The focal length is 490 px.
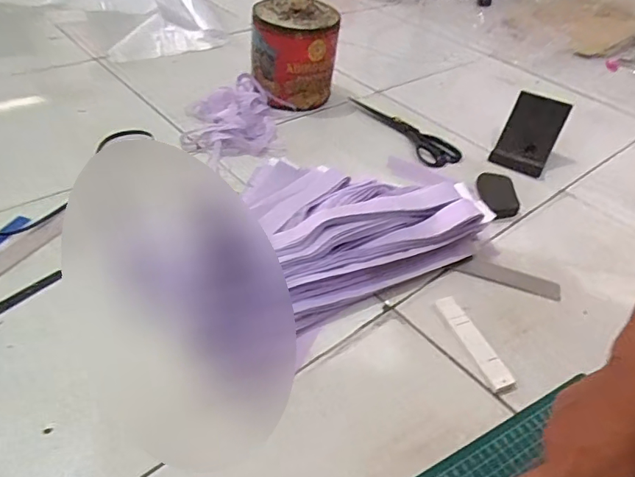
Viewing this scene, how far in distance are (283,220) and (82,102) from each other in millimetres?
452

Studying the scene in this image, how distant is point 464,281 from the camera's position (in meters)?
0.582

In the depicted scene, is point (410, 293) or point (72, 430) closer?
point (72, 430)

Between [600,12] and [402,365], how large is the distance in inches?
59.32

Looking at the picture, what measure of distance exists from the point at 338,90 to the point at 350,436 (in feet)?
2.225

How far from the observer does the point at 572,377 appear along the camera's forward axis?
1.618 feet

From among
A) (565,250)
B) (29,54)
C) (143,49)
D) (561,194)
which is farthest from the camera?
(29,54)

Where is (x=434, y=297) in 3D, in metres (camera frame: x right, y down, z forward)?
(0.134, 0.067, 0.558)

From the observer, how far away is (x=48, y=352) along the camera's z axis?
0.466 metres

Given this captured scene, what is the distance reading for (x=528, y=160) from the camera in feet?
2.584

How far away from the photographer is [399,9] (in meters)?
1.450

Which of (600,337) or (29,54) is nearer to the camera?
(600,337)

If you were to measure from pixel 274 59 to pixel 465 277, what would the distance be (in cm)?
47.8

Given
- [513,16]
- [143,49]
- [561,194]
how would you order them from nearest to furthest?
[561,194], [143,49], [513,16]

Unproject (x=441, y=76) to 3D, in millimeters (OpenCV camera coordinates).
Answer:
(268, -351, 1052)

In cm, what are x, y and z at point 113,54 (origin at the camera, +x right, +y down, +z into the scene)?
(-40.1, -36.2, 96.1)

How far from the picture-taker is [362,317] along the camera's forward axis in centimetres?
53.3

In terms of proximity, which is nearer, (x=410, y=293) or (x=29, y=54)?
(x=410, y=293)

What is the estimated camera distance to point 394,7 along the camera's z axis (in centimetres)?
143.9

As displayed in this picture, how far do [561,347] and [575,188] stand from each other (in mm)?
346

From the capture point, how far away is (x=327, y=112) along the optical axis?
0.875 m

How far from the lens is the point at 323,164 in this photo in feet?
2.388

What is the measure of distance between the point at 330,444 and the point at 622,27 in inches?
66.38
